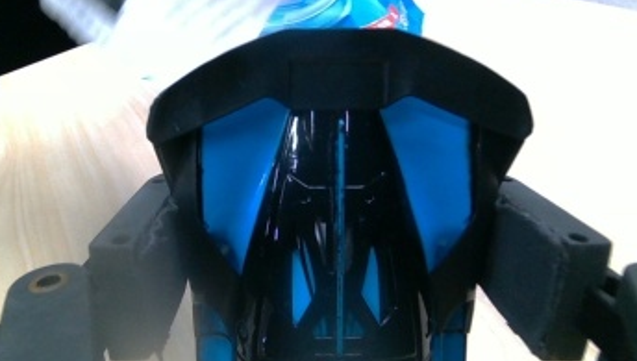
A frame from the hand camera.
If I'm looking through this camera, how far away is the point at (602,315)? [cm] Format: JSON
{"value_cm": 6.7}

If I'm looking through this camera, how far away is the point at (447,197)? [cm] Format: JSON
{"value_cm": 7.6}

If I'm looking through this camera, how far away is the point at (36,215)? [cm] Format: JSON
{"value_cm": 26.6}

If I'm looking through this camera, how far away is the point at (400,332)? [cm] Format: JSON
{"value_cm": 7.7}

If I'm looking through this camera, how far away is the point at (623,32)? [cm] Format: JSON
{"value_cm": 35.3}

